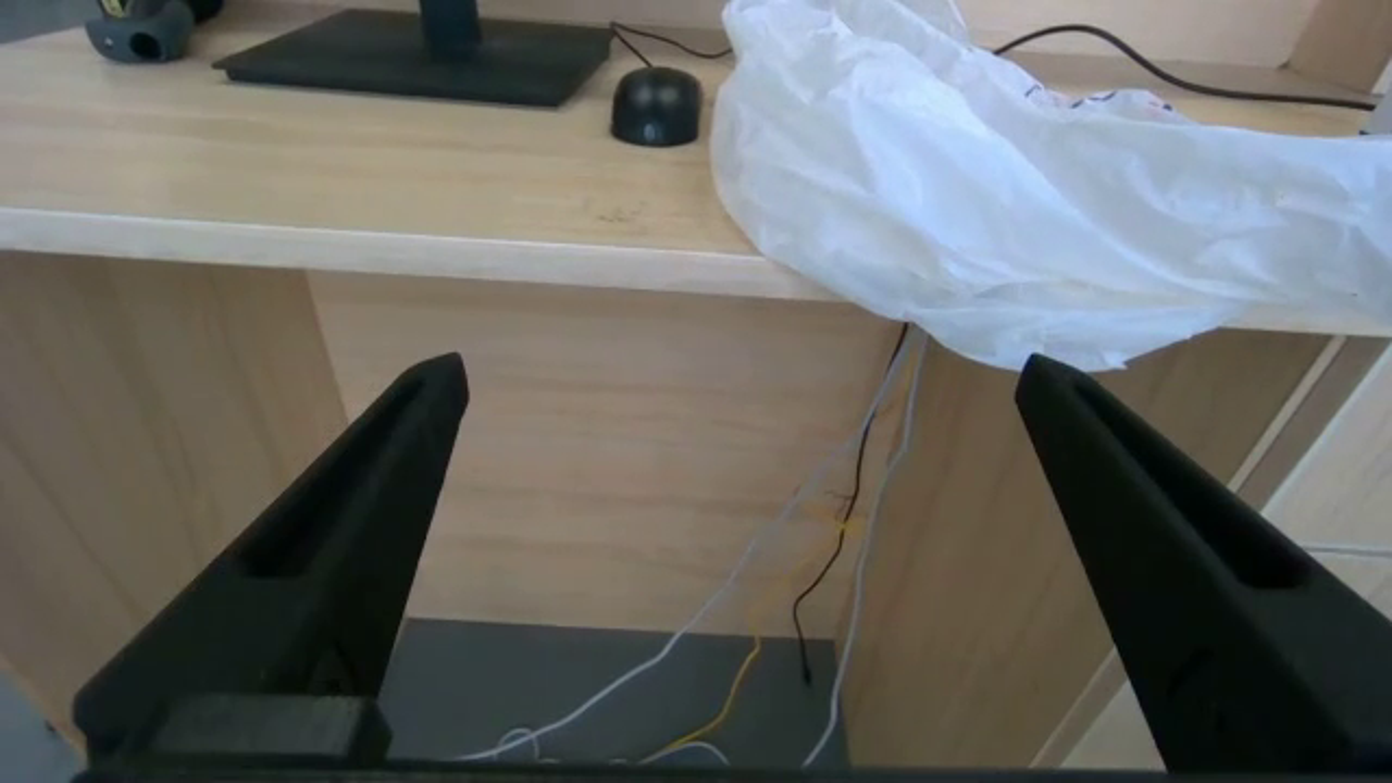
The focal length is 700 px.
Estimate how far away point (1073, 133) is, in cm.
21.3
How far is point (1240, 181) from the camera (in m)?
0.194
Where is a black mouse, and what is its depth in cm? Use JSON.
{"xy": [660, 103], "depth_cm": 39.5}
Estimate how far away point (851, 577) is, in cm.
104.8
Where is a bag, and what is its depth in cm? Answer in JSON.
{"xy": [1023, 196], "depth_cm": 22.4}
